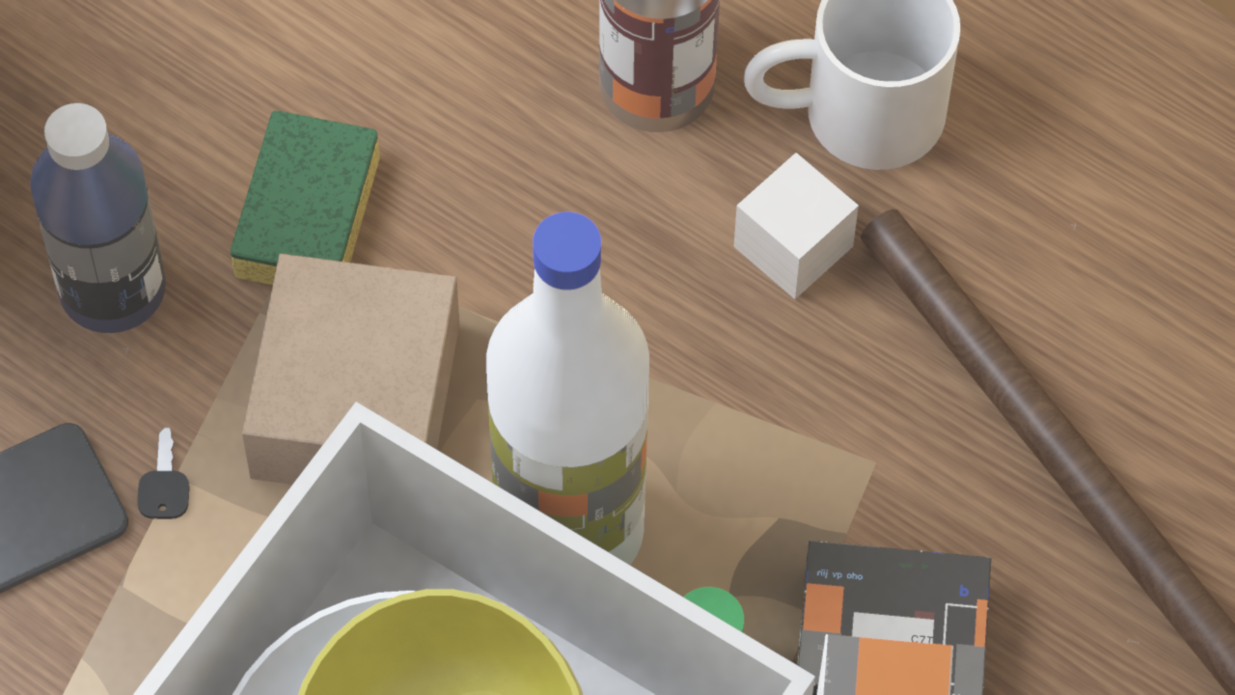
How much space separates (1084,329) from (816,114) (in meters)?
0.183

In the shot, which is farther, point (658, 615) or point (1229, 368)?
point (1229, 368)

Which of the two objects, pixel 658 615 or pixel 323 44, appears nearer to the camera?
pixel 658 615

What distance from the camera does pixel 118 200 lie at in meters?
1.888

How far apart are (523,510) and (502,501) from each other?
11 millimetres

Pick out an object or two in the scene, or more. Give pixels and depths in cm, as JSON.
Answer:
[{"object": "key", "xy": [163, 486], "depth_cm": 194.7}, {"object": "bottle", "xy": [571, 395], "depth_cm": 174.4}]

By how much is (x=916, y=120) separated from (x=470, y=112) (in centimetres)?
24.2

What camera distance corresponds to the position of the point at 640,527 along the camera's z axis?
1913mm

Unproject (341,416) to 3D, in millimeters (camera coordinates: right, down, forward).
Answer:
(-138, 35, 1909)

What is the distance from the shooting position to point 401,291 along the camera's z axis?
1.941 m

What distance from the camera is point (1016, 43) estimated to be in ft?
6.809

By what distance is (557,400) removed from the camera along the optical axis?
1747 mm

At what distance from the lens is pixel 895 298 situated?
6.573ft

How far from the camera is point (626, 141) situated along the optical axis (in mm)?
2046

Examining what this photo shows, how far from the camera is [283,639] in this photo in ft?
5.983

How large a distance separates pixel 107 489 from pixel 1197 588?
55.2 cm

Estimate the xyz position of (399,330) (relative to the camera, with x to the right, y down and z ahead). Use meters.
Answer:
(-0.110, -0.009, 1.931)

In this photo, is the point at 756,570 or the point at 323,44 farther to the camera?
the point at 323,44
